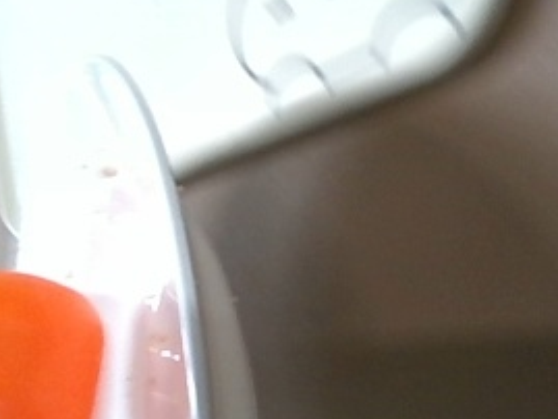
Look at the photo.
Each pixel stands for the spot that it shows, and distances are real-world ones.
The spot at pixel x=366, y=216 and the spot at pixel x=183, y=61 sit about 11.7 cm from each other.
From the viewpoint of this photo, the spot at pixel x=500, y=225 is 22.3 cm away.
Along the optical axis, the spot at pixel x=3, y=177 is offset behind the spot at pixel x=529, y=119 by 27.4 cm.
